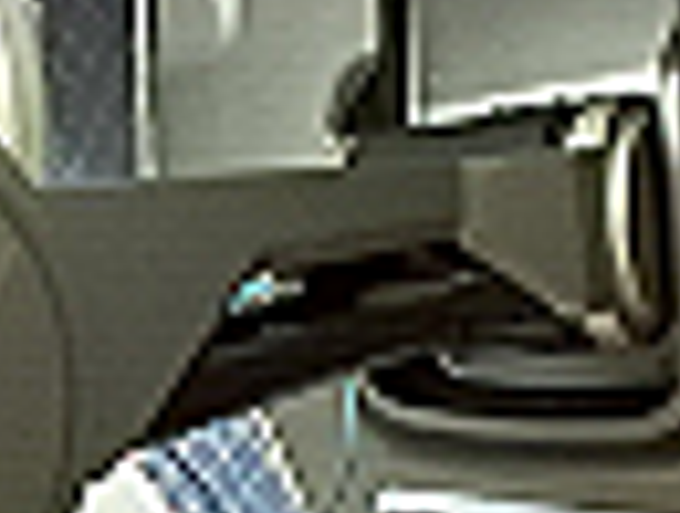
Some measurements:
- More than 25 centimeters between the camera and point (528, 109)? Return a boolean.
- True
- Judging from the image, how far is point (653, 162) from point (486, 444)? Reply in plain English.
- The actual distance between point (653, 162) and point (486, 444) is close to 20.5 centimeters.
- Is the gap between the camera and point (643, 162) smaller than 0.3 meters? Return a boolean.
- False
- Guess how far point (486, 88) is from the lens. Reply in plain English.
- The camera sees point (486, 88) at a depth of 60.3 centimeters.
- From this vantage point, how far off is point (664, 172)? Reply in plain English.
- The depth of point (664, 172) is 43.2 centimeters.
